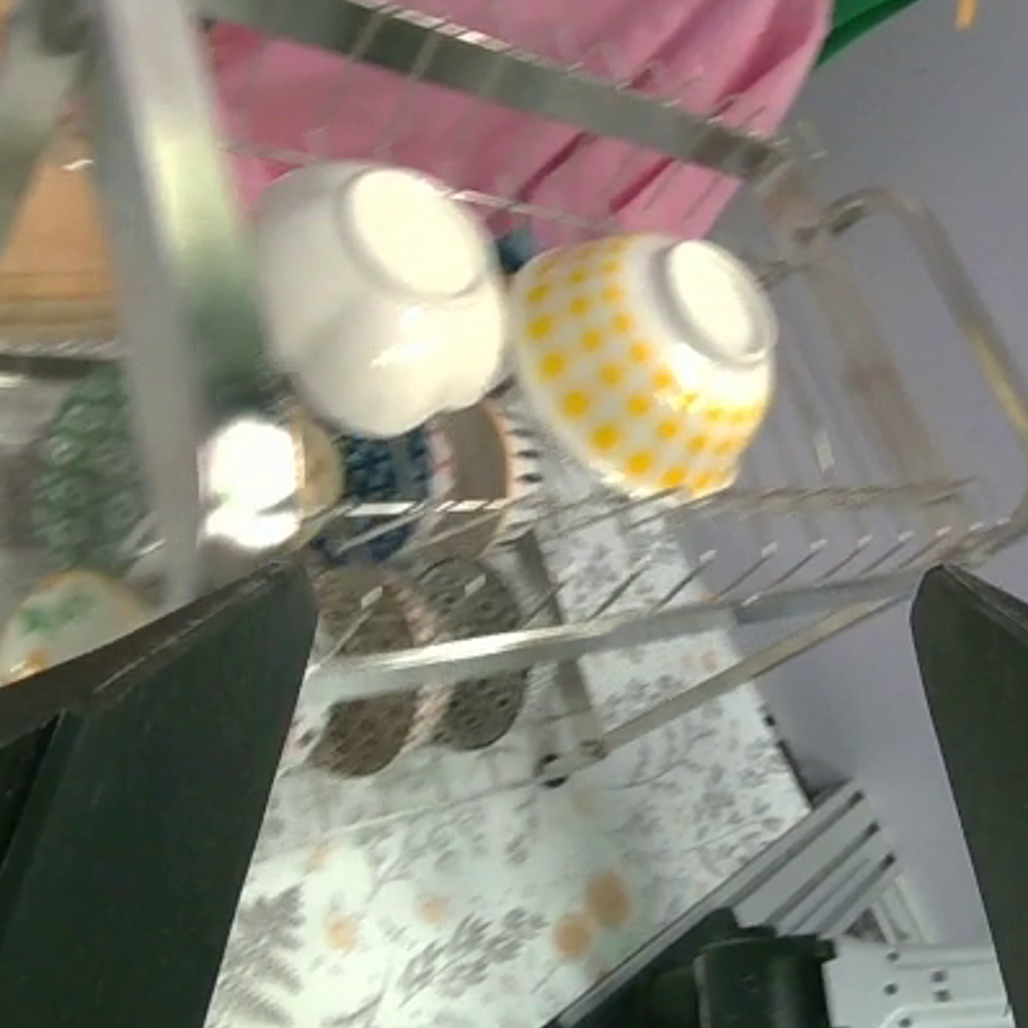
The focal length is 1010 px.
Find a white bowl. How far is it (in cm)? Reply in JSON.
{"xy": [386, 329], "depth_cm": 30.1}
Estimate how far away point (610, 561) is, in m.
0.847
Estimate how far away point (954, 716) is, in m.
0.135
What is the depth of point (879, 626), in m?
0.861
